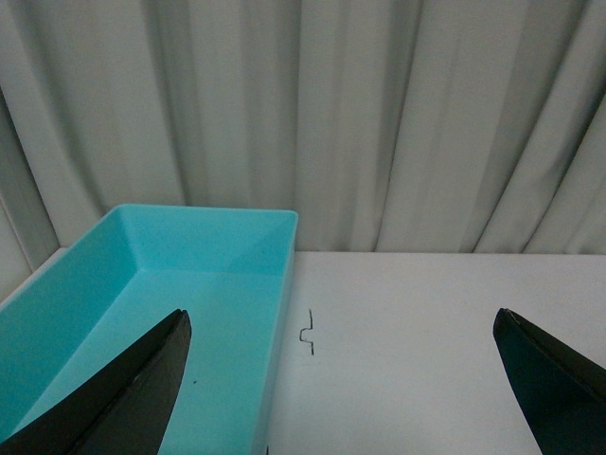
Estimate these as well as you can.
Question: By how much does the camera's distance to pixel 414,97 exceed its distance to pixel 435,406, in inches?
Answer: 2.9 inches

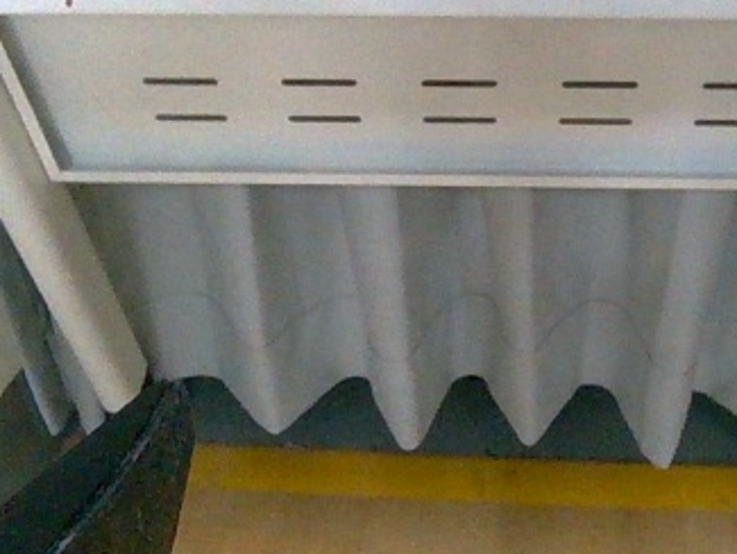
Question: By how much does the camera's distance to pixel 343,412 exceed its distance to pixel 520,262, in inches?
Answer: 7.6 inches

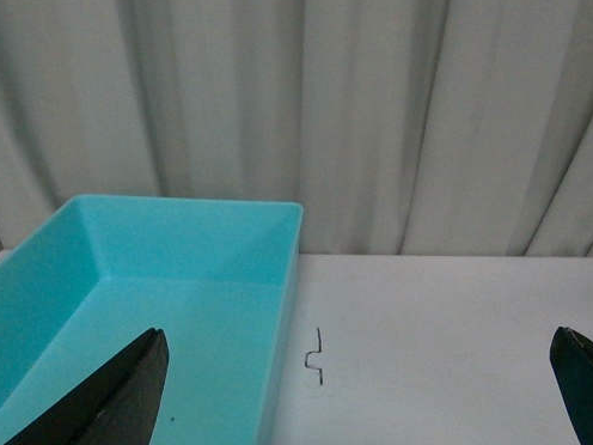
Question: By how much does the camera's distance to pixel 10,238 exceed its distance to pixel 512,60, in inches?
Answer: 6.1 inches

